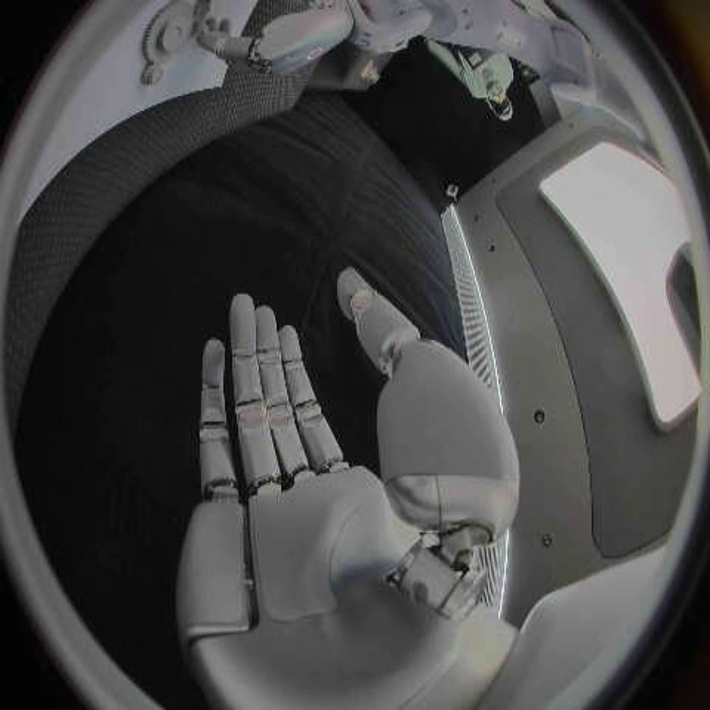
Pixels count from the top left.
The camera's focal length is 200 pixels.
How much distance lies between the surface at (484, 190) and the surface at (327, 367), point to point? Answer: 2.45 meters
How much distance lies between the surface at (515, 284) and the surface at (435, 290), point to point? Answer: 0.71 meters
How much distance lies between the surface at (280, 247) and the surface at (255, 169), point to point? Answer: 0.32 meters
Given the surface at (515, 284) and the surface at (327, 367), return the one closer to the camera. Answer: the surface at (327, 367)
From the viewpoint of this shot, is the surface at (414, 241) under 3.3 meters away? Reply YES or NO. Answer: YES
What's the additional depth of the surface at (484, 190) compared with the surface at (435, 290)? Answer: 0.30 meters
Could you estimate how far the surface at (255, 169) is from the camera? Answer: 0.60 meters
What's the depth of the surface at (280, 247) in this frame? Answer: 0.61 meters
